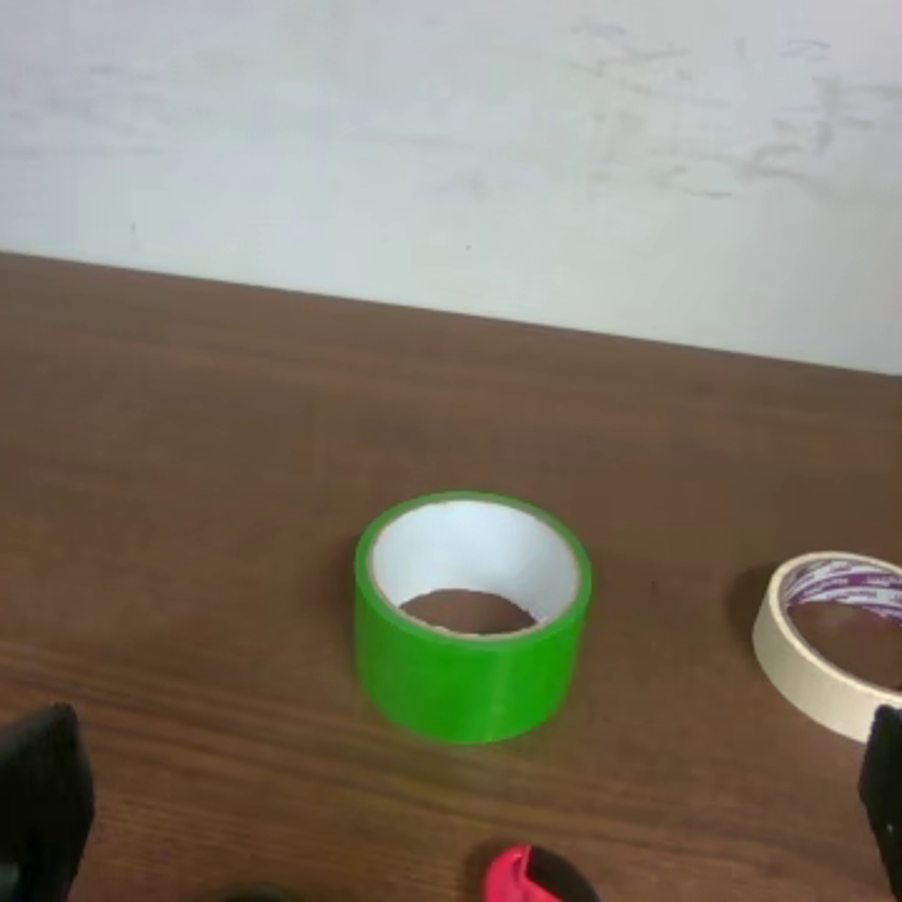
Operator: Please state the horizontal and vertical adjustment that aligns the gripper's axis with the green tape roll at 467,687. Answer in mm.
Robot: left: 7 / down: 121
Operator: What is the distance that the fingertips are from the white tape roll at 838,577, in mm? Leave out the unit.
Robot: 325
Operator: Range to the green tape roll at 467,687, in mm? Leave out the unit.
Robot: 282
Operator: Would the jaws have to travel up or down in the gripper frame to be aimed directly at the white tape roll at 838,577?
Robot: down
